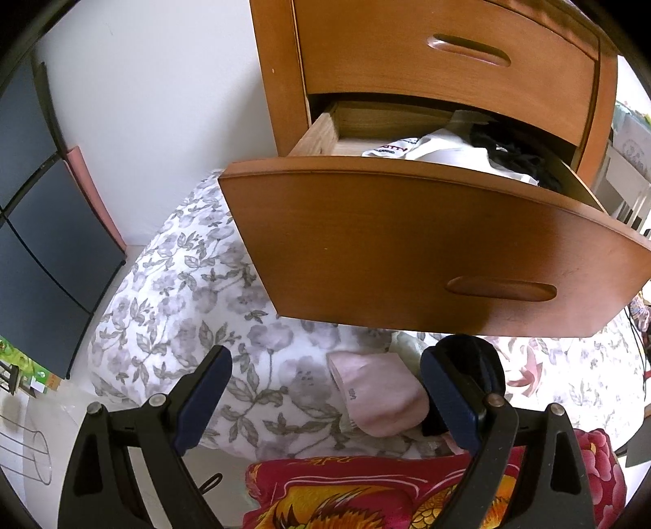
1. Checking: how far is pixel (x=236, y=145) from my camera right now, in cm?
Approximately 69 cm
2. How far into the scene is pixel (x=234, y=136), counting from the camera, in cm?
Approximately 67 cm
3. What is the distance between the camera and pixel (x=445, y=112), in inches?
Approximately 11 in
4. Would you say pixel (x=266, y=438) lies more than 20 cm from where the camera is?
Yes
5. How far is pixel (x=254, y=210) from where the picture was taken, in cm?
Approximately 13 cm
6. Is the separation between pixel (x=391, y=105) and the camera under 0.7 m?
Yes
